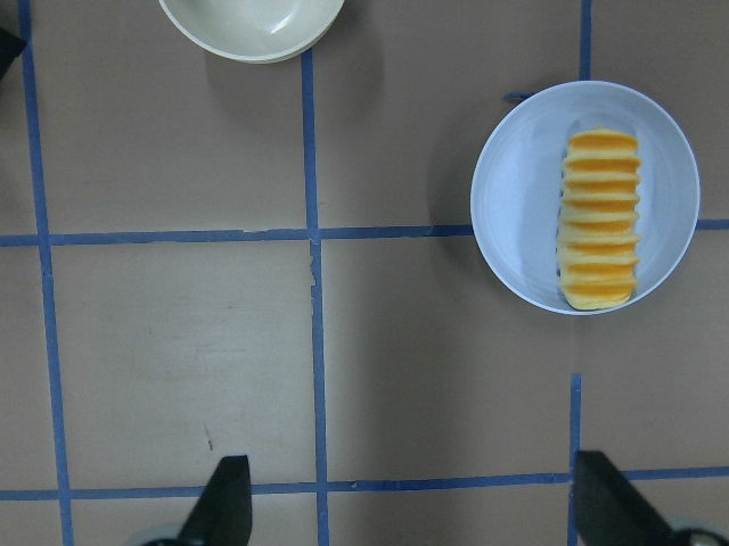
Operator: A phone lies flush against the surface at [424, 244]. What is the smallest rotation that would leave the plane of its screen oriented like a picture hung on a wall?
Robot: 90°
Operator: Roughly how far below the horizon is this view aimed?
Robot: 84°
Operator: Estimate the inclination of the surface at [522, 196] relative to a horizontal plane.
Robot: 3°
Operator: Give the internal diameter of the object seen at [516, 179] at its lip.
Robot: 0.190 metres
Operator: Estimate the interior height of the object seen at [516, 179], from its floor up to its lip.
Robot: 0.026 metres
